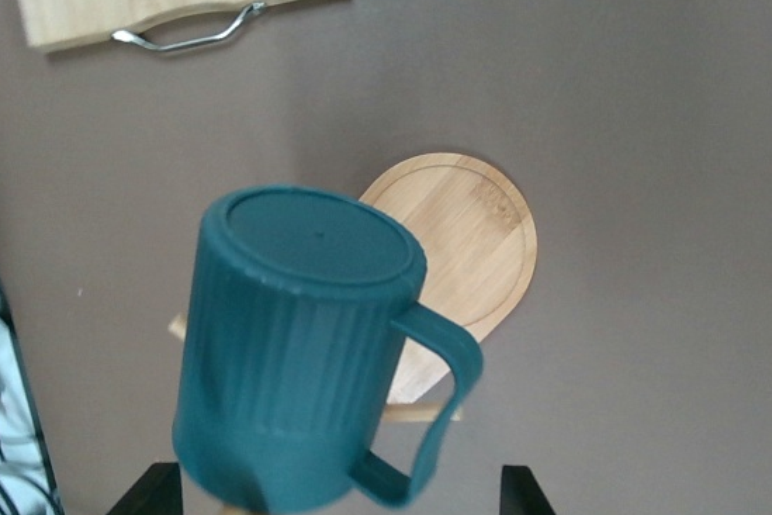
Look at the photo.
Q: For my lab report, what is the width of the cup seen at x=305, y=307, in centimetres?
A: 9.6
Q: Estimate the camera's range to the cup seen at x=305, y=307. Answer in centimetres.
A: 15.7
